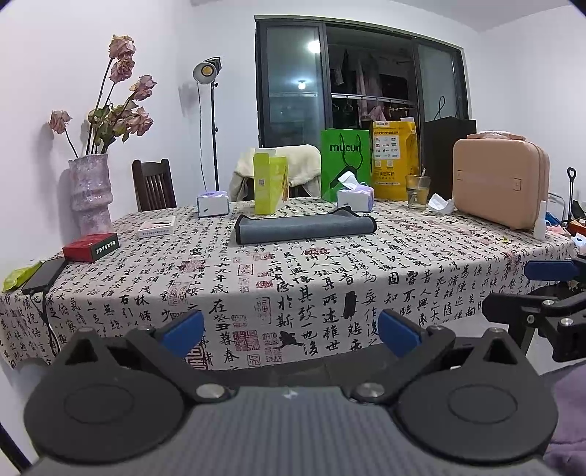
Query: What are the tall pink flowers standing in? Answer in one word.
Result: Vase
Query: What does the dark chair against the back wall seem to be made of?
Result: The chair seems to be made of wood.
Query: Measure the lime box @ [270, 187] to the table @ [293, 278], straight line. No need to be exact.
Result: 18 in
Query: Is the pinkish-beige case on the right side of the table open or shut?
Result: The case is shut.
